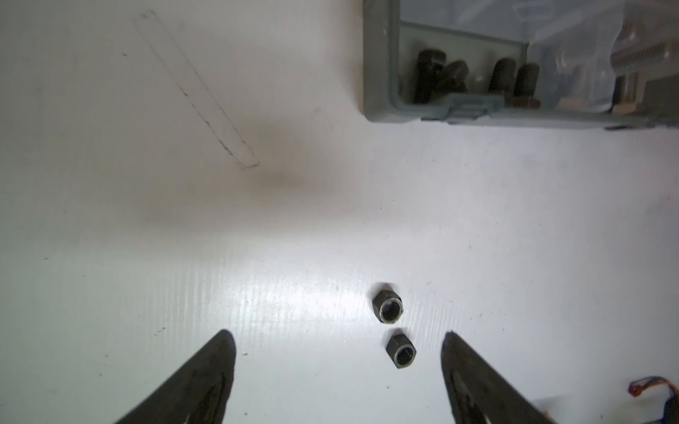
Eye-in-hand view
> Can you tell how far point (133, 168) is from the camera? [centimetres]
13.1 centimetres.
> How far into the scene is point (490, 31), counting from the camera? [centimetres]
17.8 centimetres.
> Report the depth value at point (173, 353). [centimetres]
15.0 centimetres.
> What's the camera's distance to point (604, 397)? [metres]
0.310 metres.
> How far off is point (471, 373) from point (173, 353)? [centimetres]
16.9 centimetres.
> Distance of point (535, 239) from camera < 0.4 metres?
Yes.
